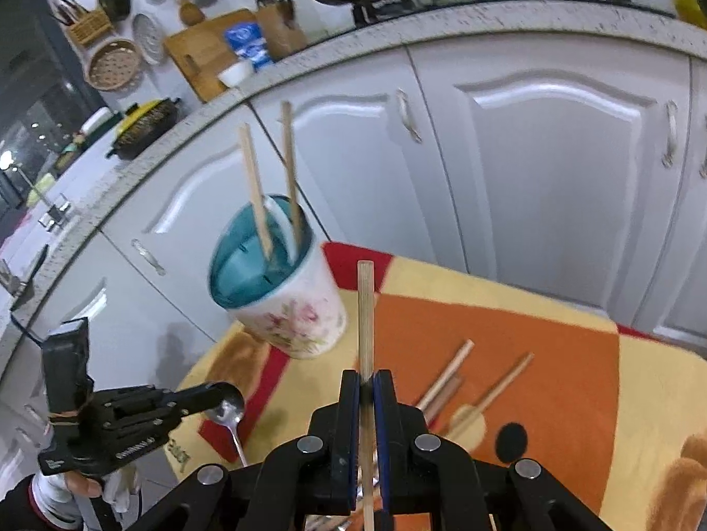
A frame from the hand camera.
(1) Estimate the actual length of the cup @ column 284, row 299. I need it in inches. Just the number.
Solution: 6.9
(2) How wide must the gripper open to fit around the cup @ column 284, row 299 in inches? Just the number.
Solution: 4.3
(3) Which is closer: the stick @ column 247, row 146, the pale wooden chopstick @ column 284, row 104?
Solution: pale wooden chopstick
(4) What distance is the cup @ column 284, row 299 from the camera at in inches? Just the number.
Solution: 10.7
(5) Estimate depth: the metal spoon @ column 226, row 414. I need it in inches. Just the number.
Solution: 10.5
